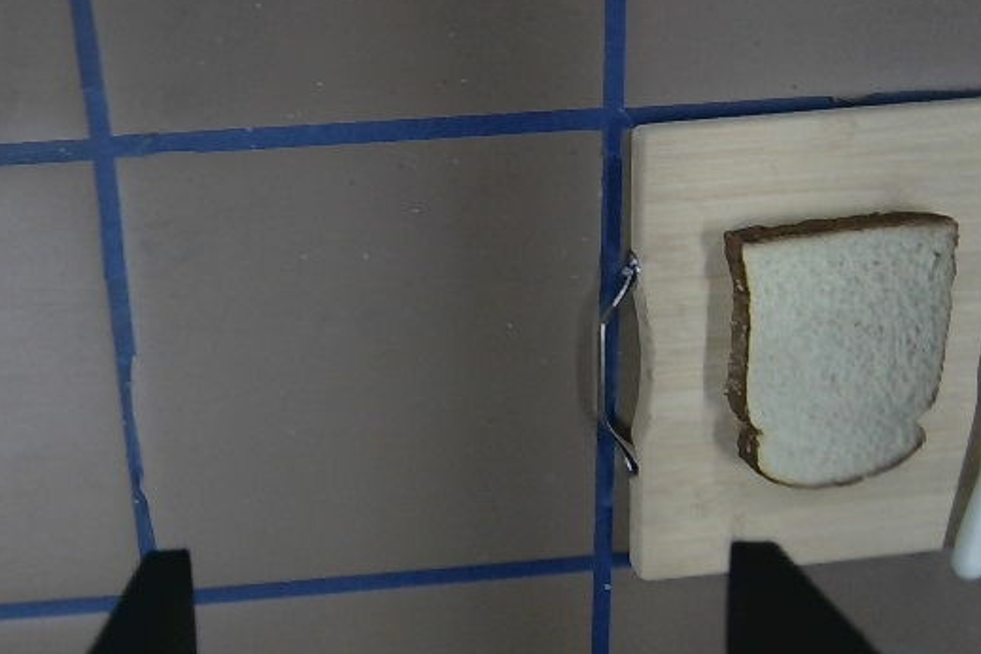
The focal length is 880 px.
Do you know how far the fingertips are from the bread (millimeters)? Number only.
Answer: 325
